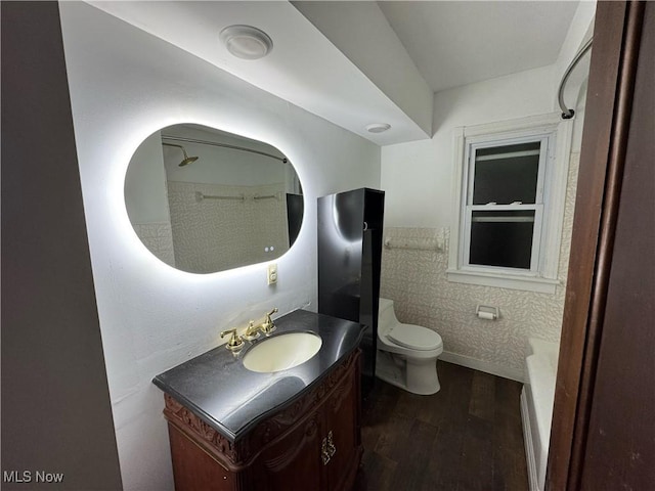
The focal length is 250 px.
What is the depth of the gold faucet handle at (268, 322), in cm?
136.7
